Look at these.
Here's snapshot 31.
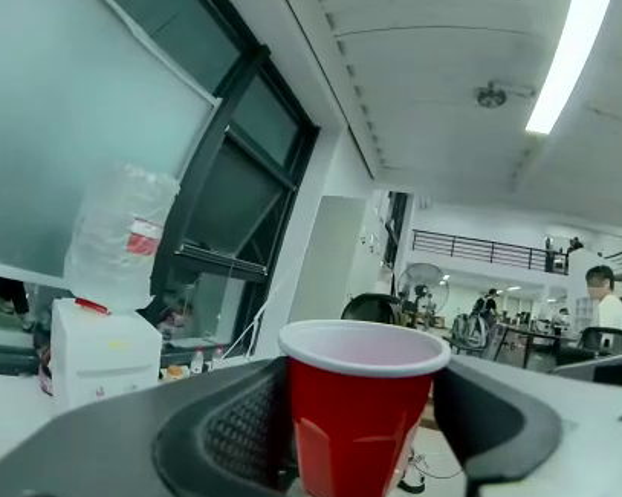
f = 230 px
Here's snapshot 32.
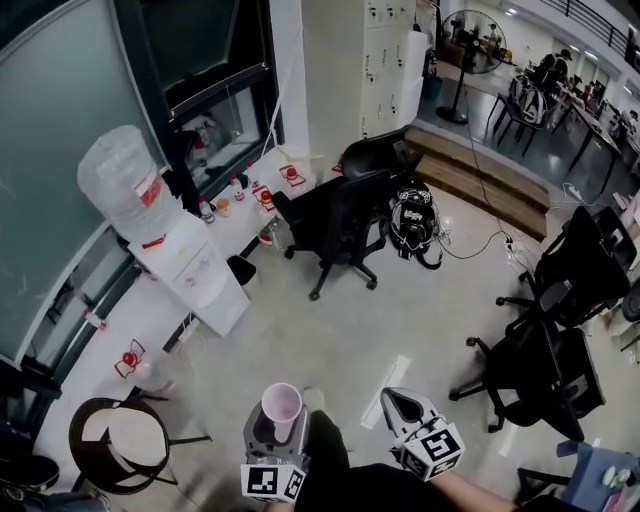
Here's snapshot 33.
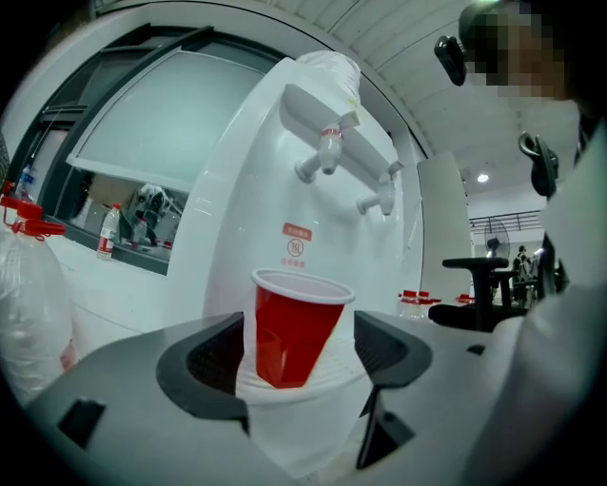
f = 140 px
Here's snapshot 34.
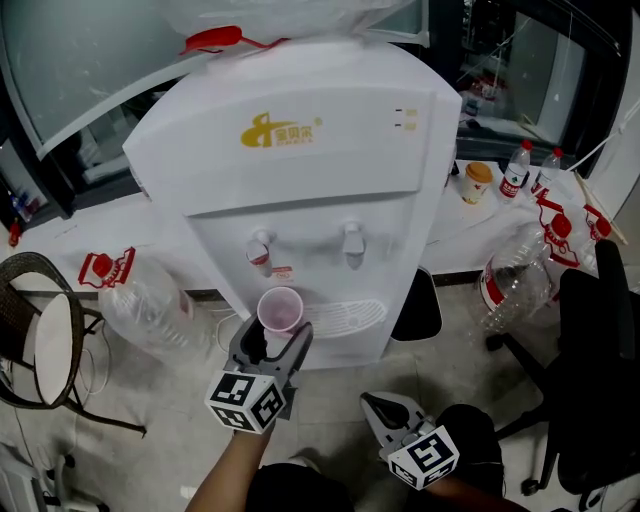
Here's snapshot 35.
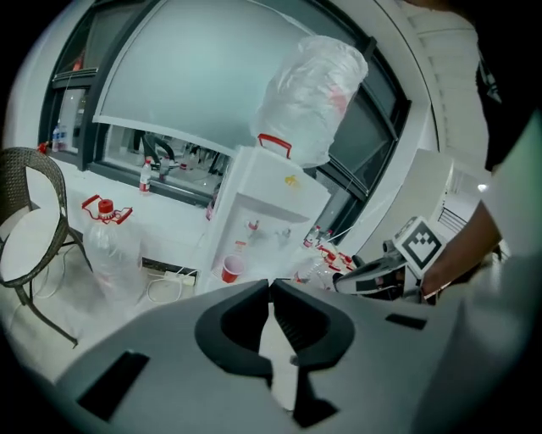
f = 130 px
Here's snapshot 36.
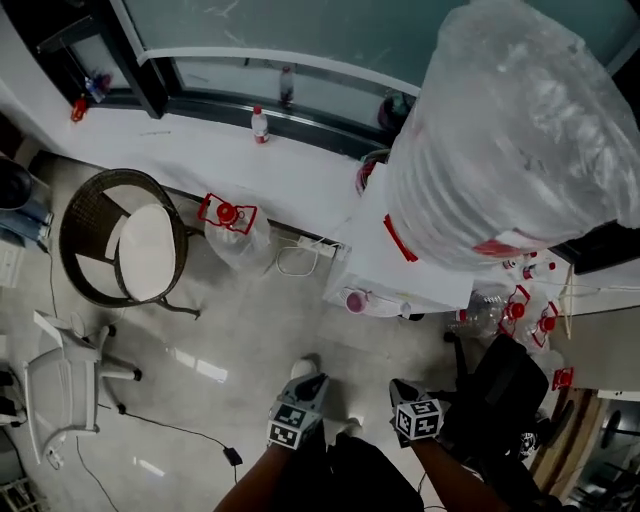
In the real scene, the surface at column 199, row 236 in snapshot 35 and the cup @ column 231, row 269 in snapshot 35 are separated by 0.4 m, point to point.
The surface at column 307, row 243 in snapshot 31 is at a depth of 1.9 m.
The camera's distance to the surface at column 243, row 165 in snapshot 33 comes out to 0.1 m.
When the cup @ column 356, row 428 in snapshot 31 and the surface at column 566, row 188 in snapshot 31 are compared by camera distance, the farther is the surface at column 566, row 188 in snapshot 31.
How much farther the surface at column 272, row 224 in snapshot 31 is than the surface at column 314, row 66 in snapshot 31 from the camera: 0.5 m.
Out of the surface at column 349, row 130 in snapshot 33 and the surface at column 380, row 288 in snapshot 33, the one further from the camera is the surface at column 380, row 288 in snapshot 33.
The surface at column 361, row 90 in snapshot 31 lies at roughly 1.9 m from the camera.
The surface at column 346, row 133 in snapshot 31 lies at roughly 2.2 m from the camera.
